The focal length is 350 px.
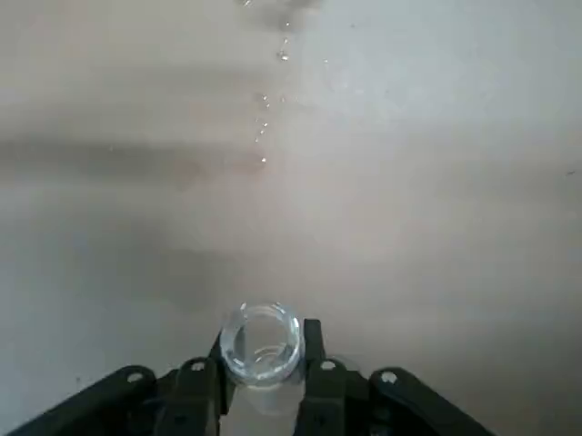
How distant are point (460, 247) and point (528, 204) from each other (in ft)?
0.27

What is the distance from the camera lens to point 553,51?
14.78 inches

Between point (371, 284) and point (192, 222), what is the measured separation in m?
0.15

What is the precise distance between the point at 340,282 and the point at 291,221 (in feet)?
0.21

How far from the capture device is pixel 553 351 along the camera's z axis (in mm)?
274

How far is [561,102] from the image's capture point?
0.35 meters

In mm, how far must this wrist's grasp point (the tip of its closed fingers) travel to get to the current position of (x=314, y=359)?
45

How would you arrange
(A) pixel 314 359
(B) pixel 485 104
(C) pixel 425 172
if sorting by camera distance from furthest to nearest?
(B) pixel 485 104
(C) pixel 425 172
(A) pixel 314 359

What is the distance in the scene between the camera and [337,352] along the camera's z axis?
26.5 cm

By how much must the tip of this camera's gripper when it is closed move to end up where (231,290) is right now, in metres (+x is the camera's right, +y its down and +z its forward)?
(-0.039, 0.002, 0.119)

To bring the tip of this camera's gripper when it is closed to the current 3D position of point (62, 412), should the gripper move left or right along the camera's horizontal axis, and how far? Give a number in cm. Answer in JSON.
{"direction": "left", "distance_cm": 4.9}

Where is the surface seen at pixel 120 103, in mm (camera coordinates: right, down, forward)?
(-159, -111, 323)

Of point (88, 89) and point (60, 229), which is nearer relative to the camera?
point (60, 229)

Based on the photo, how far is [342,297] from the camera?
27.8 centimetres

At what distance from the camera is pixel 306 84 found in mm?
343

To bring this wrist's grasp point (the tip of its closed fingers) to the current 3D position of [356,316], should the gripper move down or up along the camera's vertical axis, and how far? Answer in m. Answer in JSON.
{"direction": "down", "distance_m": 0.022}

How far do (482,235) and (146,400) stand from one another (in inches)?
11.43

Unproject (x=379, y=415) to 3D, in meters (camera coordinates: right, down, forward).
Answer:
(0.024, 0.053, 0.097)

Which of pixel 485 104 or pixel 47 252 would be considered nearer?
pixel 47 252

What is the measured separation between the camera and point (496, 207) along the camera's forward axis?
31.2cm

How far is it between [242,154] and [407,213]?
0.15 m

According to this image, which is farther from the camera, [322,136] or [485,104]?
[485,104]

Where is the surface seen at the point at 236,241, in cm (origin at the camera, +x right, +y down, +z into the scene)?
(-4.5, 1.5, 28.7)

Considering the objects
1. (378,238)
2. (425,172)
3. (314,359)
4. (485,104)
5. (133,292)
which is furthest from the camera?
(485,104)

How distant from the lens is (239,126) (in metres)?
0.32

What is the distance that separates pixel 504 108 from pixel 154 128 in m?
0.34

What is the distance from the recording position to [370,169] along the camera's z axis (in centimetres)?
31.7
